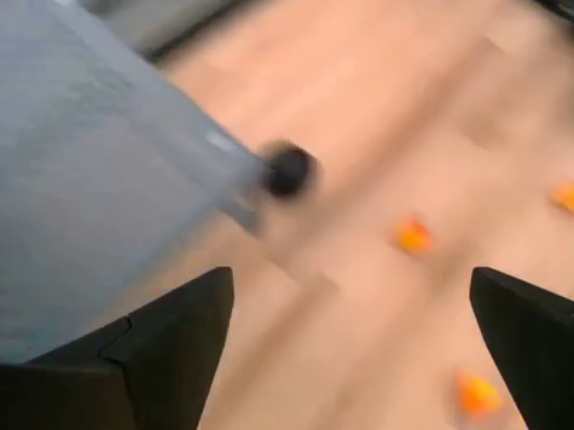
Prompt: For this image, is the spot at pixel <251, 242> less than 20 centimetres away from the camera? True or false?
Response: False

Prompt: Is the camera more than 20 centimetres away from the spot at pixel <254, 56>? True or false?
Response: True

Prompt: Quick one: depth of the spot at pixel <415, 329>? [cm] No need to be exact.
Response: Around 38 centimetres

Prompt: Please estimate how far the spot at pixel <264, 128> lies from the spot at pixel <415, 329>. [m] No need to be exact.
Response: Around 0.27 metres

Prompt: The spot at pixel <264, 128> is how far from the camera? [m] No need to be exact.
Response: Around 0.45 metres

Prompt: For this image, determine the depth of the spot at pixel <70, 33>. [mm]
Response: Around 287 millimetres

